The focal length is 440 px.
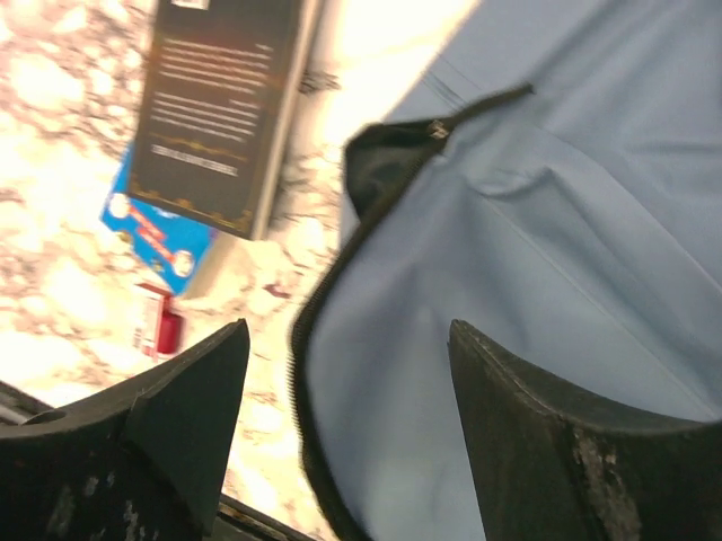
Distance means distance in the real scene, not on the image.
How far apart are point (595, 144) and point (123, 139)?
40.6 centimetres

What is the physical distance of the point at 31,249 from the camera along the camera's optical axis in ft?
1.61

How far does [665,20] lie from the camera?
0.675 feet

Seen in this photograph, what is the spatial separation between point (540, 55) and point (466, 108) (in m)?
0.05

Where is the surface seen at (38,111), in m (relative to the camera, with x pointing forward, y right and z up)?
(0.462, -0.345, 0.172)

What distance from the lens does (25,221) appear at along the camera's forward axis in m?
0.49

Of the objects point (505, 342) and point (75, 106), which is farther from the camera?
point (75, 106)

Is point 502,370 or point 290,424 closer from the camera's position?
point 502,370

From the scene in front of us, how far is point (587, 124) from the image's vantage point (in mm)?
231

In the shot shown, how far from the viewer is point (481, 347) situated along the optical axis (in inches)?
4.48

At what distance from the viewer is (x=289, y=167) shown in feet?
1.17

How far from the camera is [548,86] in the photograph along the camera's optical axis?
0.772ft

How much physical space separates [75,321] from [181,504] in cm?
46.8

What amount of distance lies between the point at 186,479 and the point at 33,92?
53.5cm

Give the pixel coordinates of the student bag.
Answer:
(564, 225)

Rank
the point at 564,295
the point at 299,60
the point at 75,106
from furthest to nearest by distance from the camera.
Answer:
1. the point at 75,106
2. the point at 299,60
3. the point at 564,295

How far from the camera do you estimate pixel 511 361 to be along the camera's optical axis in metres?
0.10

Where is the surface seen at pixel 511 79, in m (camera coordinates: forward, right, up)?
(0.238, 0.080, 0.105)
